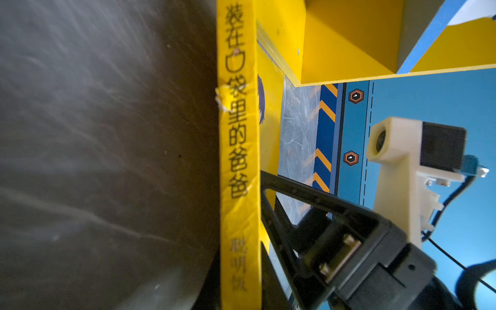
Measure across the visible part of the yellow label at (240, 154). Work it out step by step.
Actual size ~ 1.3 cm
Edges: (220, 155), (259, 154)
Size in pixels = sqrt((259 - 220)**2 + (155 - 154)**2) = 39 px
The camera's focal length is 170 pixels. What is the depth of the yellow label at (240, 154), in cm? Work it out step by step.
Depth = focal length * actual size / size in pixels = 170 * 1.3 / 39 = 5.7 cm
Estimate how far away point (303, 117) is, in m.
0.38
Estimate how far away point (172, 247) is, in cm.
10.4
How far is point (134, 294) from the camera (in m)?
0.09
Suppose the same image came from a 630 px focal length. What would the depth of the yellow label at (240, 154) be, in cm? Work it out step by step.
Depth = focal length * actual size / size in pixels = 630 * 1.3 / 39 = 21.0 cm
